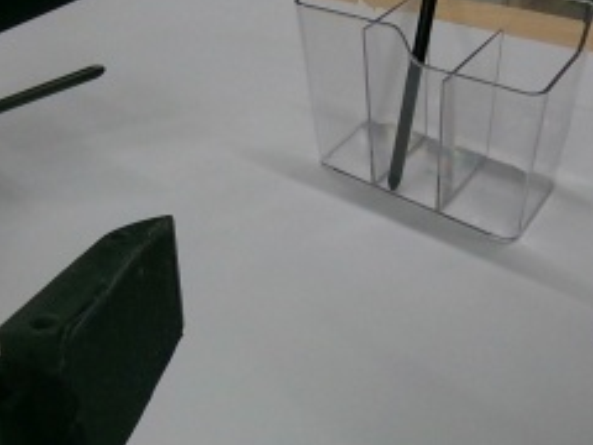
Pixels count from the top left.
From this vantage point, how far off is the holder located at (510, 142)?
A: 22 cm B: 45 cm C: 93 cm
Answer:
A
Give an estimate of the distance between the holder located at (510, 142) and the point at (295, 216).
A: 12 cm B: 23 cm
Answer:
A
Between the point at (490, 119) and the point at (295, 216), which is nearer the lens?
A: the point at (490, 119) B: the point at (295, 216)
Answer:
A
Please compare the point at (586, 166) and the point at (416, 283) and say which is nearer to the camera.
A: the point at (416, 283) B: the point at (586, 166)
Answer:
A
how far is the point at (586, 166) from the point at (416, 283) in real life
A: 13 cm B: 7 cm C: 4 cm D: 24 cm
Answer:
A
